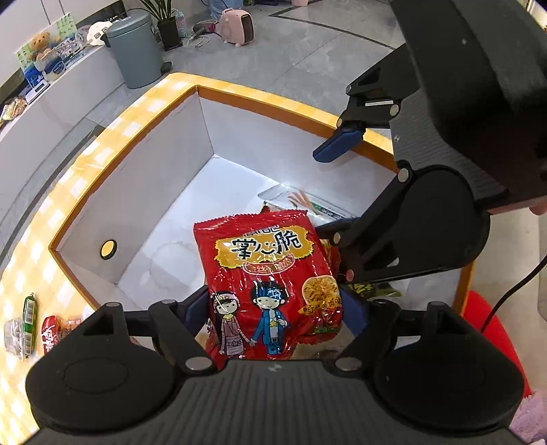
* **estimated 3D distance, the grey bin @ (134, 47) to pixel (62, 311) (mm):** 1215
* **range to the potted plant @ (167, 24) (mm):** 1081
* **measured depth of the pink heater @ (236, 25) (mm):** 1073
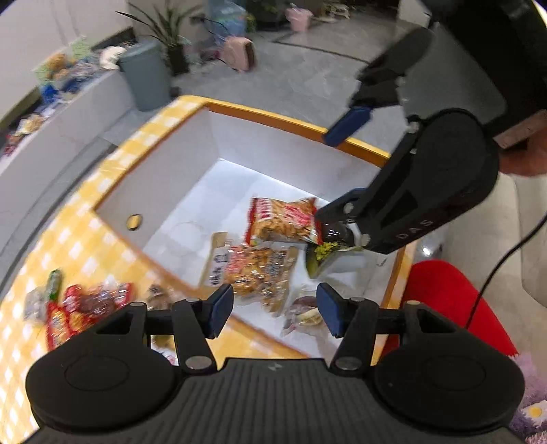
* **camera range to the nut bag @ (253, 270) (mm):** 273
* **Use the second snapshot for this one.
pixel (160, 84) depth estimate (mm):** 1131
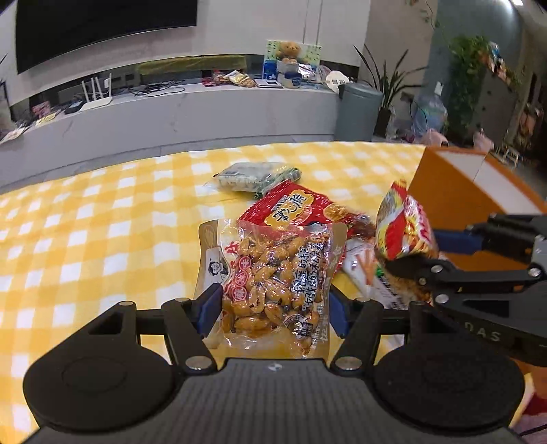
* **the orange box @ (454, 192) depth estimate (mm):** 231
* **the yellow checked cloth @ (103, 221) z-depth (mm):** 292
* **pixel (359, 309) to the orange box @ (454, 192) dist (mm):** 224
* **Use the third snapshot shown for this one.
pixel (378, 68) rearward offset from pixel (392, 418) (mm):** 1476
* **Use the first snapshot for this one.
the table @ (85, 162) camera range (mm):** 320
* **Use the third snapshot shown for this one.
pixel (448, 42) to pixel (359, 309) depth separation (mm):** 1297
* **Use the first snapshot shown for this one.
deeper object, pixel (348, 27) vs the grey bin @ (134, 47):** pixel (348, 27)
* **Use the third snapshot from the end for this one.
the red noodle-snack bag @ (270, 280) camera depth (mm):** 128
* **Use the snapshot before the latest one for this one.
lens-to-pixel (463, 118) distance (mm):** 84
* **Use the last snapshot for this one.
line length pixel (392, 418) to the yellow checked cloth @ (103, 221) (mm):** 367
